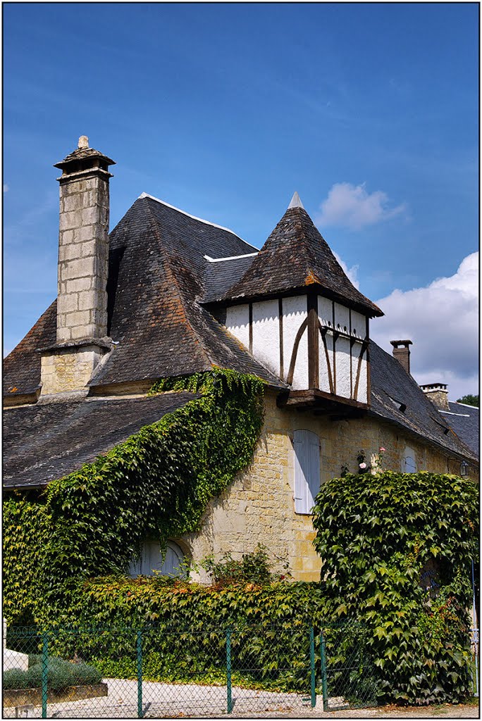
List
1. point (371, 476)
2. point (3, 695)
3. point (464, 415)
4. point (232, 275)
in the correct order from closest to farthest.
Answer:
point (3, 695), point (371, 476), point (232, 275), point (464, 415)

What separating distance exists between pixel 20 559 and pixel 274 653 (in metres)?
3.89

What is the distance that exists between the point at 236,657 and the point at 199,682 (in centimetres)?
51

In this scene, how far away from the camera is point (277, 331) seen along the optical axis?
1595 cm

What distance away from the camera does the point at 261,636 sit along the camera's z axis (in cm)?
1033

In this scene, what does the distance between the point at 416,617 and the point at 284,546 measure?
228 inches

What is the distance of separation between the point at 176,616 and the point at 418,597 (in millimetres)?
2937

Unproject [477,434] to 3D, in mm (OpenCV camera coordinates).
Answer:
(9102, 2862, 34375)

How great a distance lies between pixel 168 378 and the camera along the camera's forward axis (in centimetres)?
1459

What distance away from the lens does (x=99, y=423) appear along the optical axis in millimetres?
14156

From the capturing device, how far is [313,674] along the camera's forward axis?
9328 millimetres

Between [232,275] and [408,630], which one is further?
[232,275]

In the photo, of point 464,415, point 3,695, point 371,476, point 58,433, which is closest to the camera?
point 3,695

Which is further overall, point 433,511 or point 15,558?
point 15,558

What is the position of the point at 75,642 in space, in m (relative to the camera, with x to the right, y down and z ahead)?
(-2.05, 3.51, 11.10)

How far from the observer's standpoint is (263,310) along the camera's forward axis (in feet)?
53.2

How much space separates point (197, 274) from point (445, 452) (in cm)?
905

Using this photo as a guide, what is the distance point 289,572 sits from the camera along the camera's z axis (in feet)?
50.1

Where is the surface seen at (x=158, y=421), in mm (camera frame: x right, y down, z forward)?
(-1214, 893, 13086)

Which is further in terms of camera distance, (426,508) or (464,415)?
(464,415)

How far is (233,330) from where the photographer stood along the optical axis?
1656 centimetres

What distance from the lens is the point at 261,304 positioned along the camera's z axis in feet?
53.3

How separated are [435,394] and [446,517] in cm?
2569
